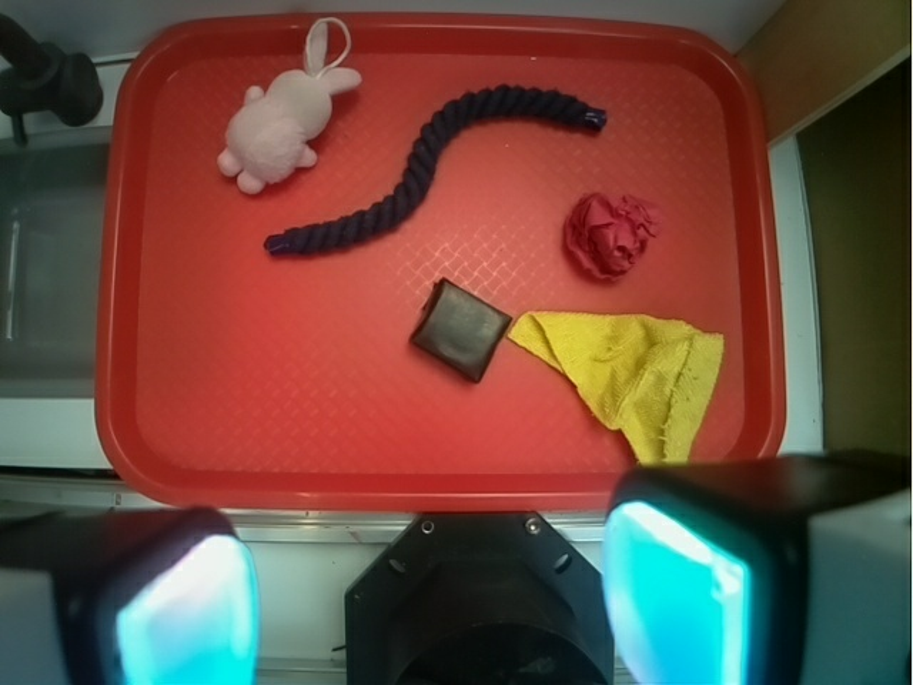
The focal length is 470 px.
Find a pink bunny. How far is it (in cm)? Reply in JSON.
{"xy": [277, 129], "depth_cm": 25.8}
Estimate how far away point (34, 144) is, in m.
0.274
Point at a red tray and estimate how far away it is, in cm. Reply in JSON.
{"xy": [127, 370], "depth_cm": 25.9}
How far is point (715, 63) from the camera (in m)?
0.288
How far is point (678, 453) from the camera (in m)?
0.253
